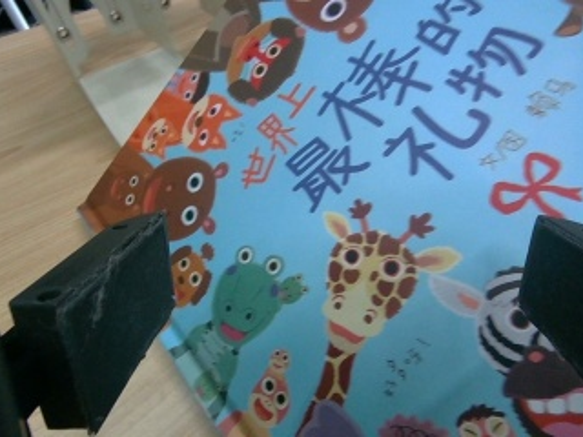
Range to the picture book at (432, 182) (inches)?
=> Roughly 5.6 inches from the viewpoint.
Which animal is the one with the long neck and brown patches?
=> A cartoon giraffe
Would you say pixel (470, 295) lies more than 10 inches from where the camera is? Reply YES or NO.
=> NO.
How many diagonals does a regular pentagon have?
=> A regular pentagon has five diagonals.
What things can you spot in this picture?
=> I can see an illustrated children's book, a wooden surface, two black gripper fingers and some pale metal or plastic parts at the top left.
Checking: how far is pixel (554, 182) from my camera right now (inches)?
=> Roughly 4.9 inches.
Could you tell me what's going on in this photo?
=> A robot's or hand-held gripper's dark fingers are positioned over a colorful children's book with cartoon animals and Chinese writing on its cover, lying on a wooden surface.
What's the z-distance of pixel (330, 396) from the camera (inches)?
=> 5.4 inches.
